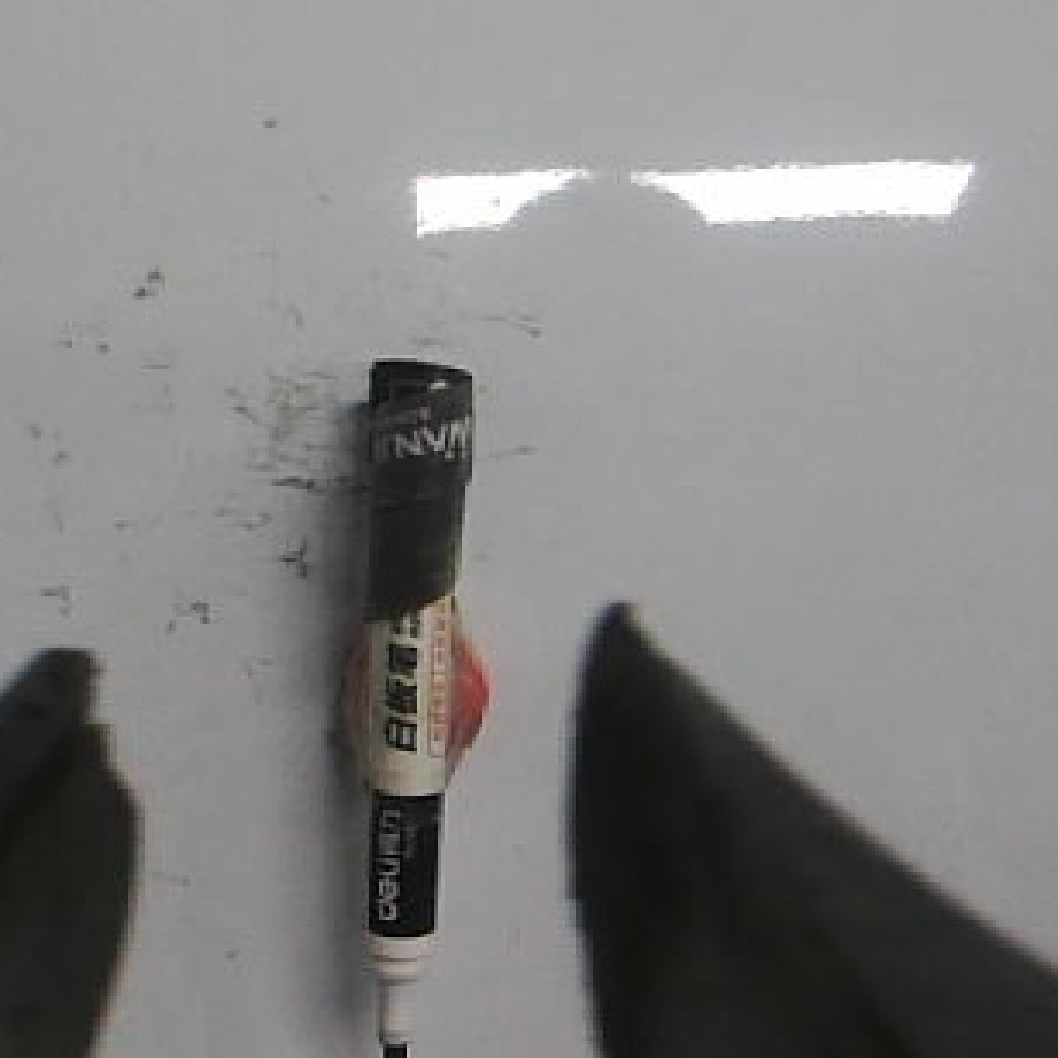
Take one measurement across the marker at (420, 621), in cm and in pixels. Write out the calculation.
Real size ≈ 12.7 cm
Endpoints: (420, 363), (420, 980)
Apparent size = 980 - 363 = 617 px
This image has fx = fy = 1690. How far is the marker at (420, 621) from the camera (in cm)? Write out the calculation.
Depth = focal length · real size / apparent size = 1690 · 12.7 / 617 = 34.8 cm
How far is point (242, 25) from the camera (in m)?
0.346
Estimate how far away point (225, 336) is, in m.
0.351
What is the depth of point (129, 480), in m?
0.353
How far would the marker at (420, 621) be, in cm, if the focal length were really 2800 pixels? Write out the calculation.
Depth = focal length · real size / apparent size = 2800 · 12.7 / 617 = 57.6 cm
